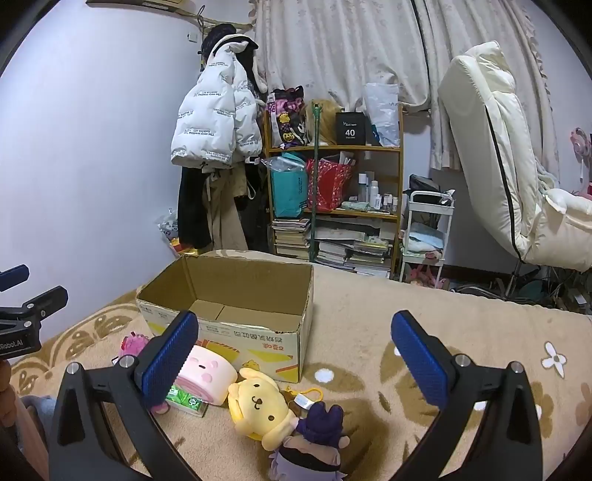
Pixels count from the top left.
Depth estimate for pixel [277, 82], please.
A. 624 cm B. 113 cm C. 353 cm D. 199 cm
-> B
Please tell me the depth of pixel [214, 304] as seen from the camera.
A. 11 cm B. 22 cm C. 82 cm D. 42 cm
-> D
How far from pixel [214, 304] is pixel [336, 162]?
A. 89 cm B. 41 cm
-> A
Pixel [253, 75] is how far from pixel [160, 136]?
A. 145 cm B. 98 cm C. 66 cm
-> C
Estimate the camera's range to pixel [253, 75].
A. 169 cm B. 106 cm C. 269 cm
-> B
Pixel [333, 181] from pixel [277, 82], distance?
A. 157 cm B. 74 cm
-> B
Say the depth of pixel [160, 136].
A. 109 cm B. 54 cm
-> A
